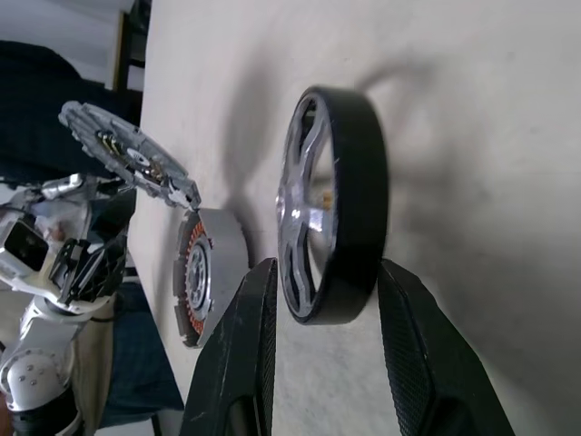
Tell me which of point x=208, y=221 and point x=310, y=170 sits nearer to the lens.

point x=310, y=170

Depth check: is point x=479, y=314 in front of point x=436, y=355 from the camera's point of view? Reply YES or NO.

NO

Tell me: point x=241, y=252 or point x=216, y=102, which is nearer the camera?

point x=241, y=252

